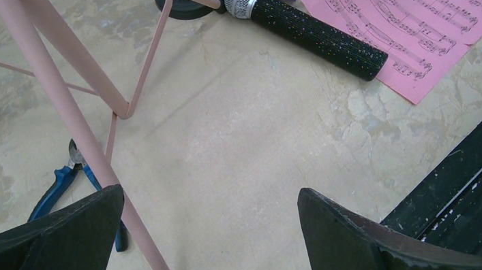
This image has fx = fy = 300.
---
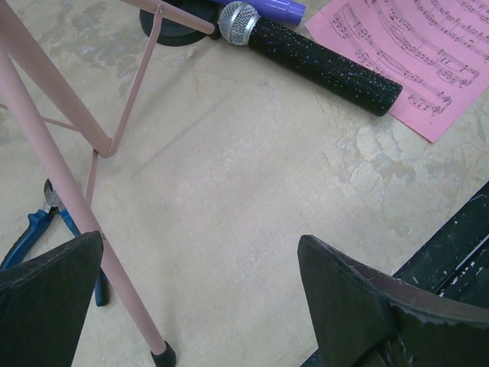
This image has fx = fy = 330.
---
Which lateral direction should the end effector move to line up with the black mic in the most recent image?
right
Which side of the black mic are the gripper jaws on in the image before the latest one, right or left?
left
